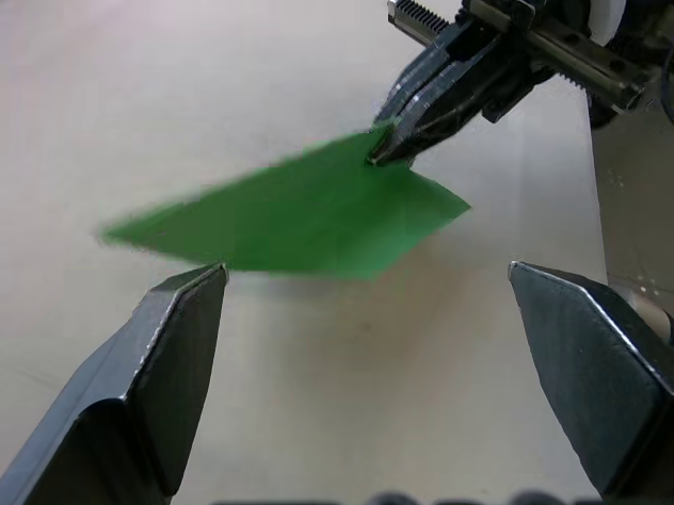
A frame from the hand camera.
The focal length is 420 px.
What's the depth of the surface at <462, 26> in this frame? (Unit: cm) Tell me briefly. The estimated depth of the surface at <462, 26> from the camera is 17 centimeters.
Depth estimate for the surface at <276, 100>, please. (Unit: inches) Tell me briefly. The surface at <276, 100> appears at a camera distance of 9 inches.
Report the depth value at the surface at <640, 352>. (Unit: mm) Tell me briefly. The distance between the lens and the surface at <640, 352> is 62 millimeters.
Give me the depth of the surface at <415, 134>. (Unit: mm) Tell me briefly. The camera sees the surface at <415, 134> at a depth of 169 millimeters.
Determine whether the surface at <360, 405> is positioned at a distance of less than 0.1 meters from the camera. no
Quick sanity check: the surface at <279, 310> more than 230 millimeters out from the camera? no
